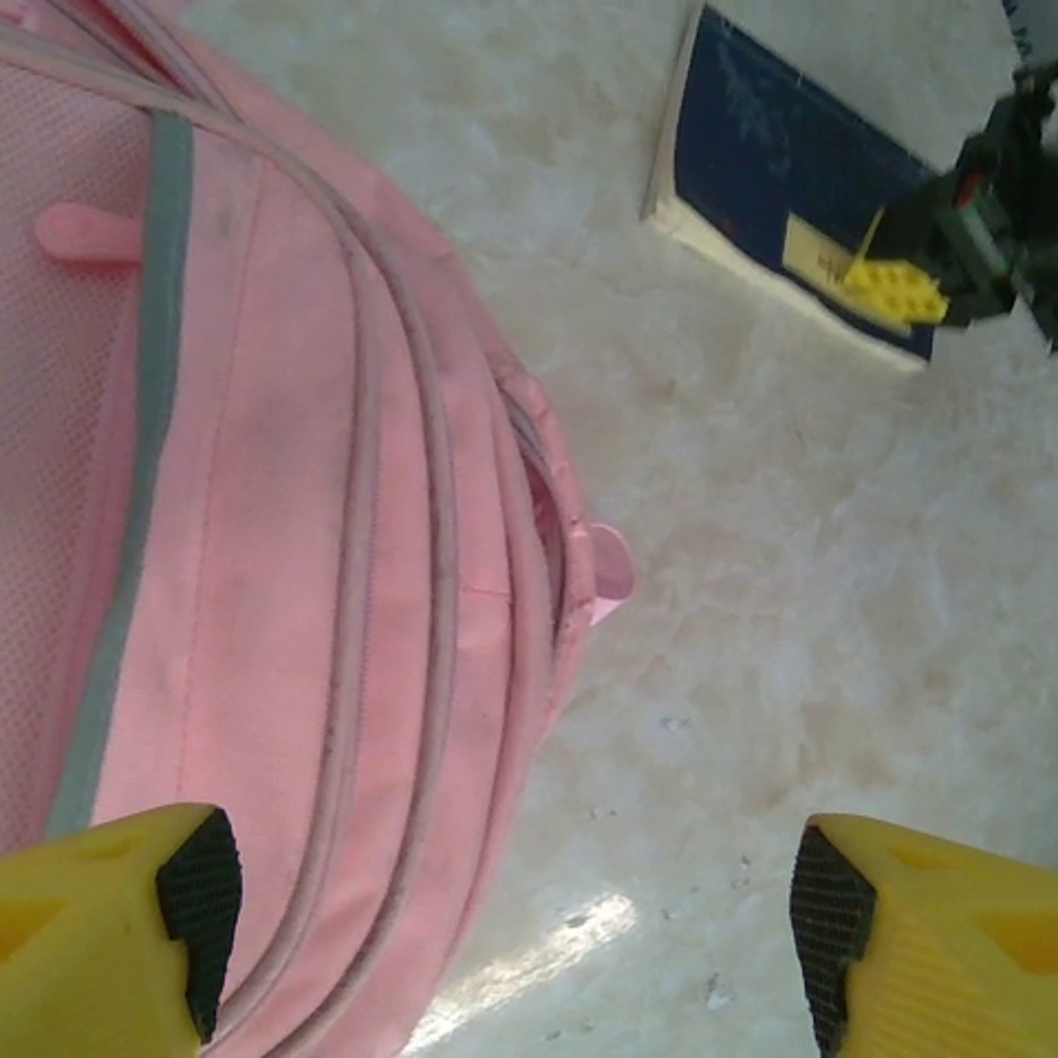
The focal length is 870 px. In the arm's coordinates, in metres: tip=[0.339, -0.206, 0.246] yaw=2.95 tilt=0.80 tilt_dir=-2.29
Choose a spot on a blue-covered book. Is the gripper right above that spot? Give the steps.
Blue-covered book: at (774, 177)
Where the gripper would land: (289, 789)
Error right in the image ~ 0.257 m
Error up in the image ~ 0.291 m
Image right, in the arm's axes = (cos(yaw), sin(yaw)) = (cos(2.95), sin(2.95)) = (-0.982, 0.190)
Image up, in the arm's axes = (-sin(yaw), cos(yaw)) = (-0.190, -0.982)
Move = error right * image right + error up * image up = 0.257 * (-0.982, 0.190) + 0.291 * (-0.190, -0.982) = (-0.308, -0.237) m
Goal = tip + move = (0.339, -0.206) + (-0.308, -0.237) = (0.031, -0.443) m
Length of the move = sqrt((-0.308)**2 + (-0.237)**2) = 0.389 m
Lined up (within 0.02 m)? 0.389 >= 0.02, so no
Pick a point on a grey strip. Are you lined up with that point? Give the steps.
Grey strip: at (173, 137)
Where the gripper would land: (289, 789)
Error right in the image ~ -0.035 m
Error up in the image ~ 0.148 m
Image right, in the arm's axes = (cos(yaw), sin(yaw)) = (cos(2.95), sin(2.95)) = (-0.982, 0.190)
Image up, in the arm's axes = (-sin(yaw), cos(yaw)) = (-0.190, -0.982)
Move = error right * image right + error up * image up = -0.035 * (-0.982, 0.190) + 0.148 * (-0.190, -0.982) = (0.006, -0.152) m
Goal = tip + move = (0.339, -0.206) + (0.006, -0.152) = (0.345, -0.358) m
Length of the move = sqrt(0.006**2 + (-0.152)**2) = 0.152 m
Lined up (within 0.02 m)? 0.152 >= 0.02, so no
